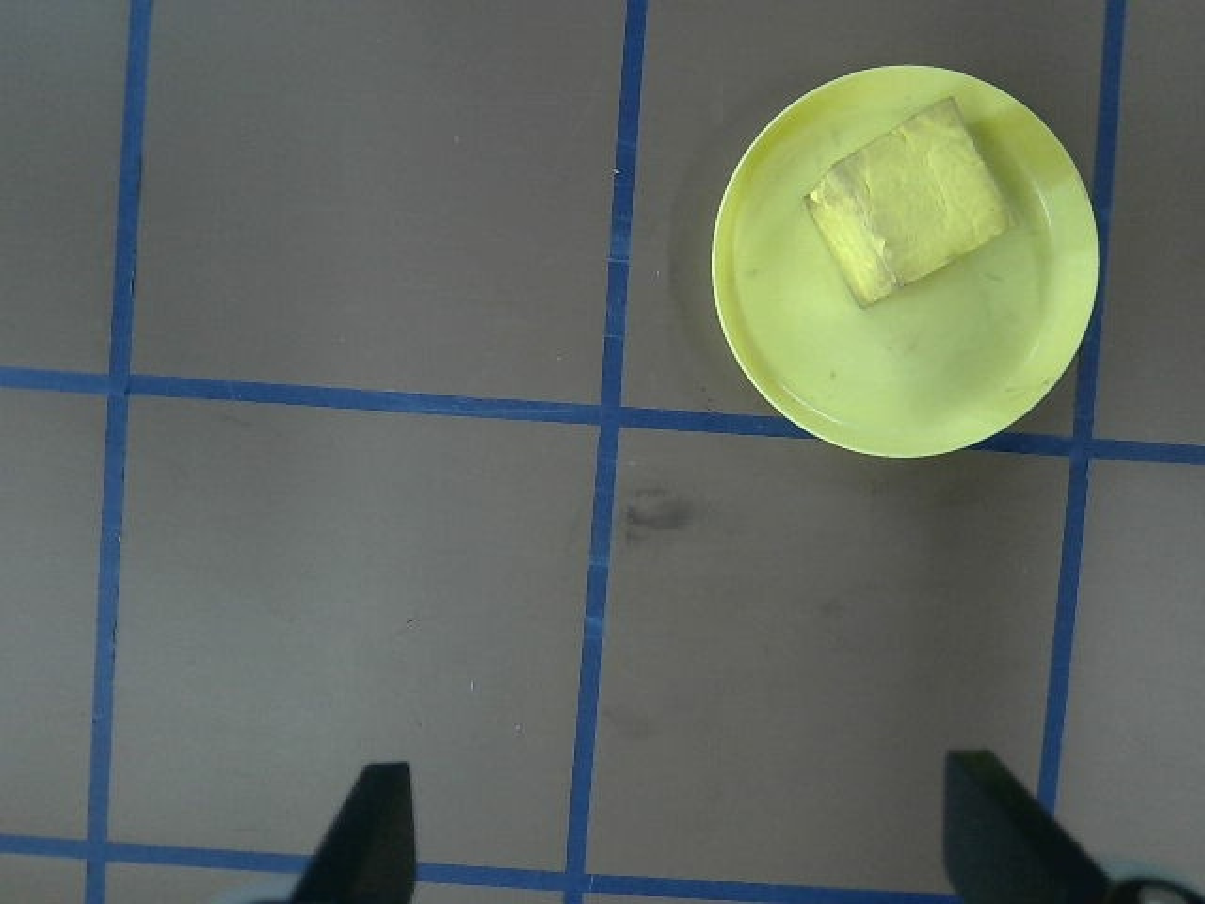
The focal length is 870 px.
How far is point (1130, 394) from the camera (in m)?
0.43
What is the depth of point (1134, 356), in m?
0.43
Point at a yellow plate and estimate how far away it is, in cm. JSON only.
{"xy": [927, 371], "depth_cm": 42.8}
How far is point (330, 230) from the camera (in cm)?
42.6
